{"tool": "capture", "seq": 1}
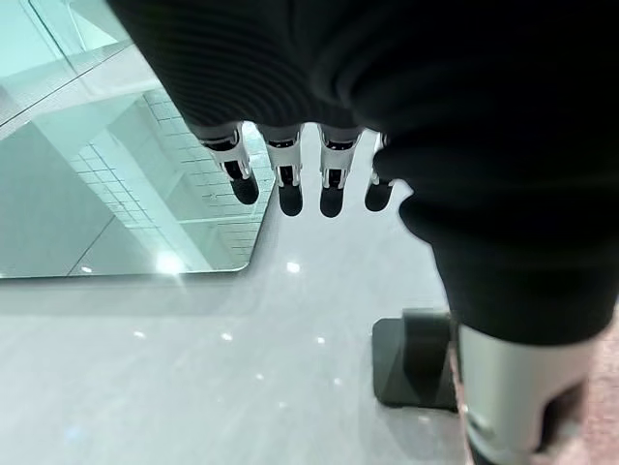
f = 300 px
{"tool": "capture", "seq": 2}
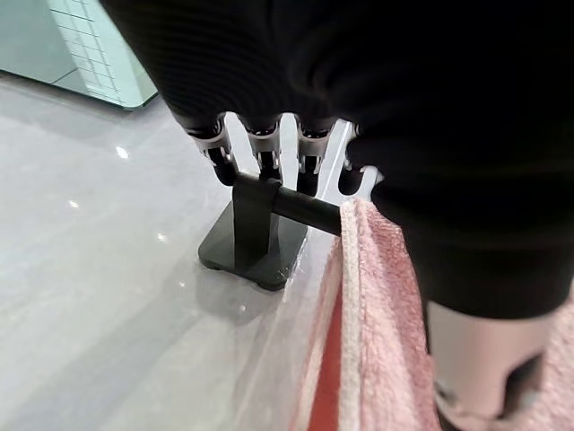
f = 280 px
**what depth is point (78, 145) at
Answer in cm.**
28.0 cm

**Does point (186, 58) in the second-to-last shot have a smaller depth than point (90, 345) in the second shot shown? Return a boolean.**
true

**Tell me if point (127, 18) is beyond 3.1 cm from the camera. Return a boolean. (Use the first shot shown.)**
true

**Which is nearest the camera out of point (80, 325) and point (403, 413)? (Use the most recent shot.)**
point (403, 413)

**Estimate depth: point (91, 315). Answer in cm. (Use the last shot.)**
19.6 cm

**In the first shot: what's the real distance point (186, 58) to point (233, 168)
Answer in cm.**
8.9 cm

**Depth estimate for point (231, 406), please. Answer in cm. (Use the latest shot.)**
17.5 cm

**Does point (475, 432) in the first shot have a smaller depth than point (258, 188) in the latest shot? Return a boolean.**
true

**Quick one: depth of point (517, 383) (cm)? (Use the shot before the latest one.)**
6.5 cm

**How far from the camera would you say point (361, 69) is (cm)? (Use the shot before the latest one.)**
5.3 cm

